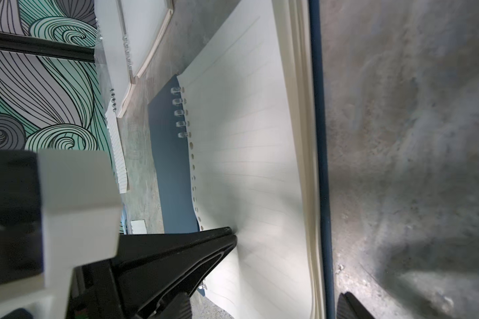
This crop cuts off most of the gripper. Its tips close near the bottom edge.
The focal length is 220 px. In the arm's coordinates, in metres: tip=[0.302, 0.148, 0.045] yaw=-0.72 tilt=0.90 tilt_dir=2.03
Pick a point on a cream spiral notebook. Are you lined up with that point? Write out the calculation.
Cream spiral notebook: at (245, 81)
Where the gripper would land if lowered vertically: (321, 267)
Offset right in the image ≈ -0.060 m
Offset up in the image ≈ 0.100 m
Image right, in the arm's axes = (cos(yaw), sin(yaw)) = (cos(-0.72), sin(-0.72)) = (0.752, -0.659)
Image up, in the arm's axes = (-sin(yaw), cos(yaw)) = (0.659, 0.752)
Move = offset right × image right + offset up × image up = -0.060 × (0.752, -0.659) + 0.100 × (0.659, 0.752) = (0.021, 0.115) m
New position = tip + move = (0.302, 0.148) + (0.021, 0.115) = (0.323, 0.263) m
Length of the move = √(0.021² + 0.115²) = 0.117 m
Lined up (within 0.02 m)? 0.117 ≥ 0.02, so no
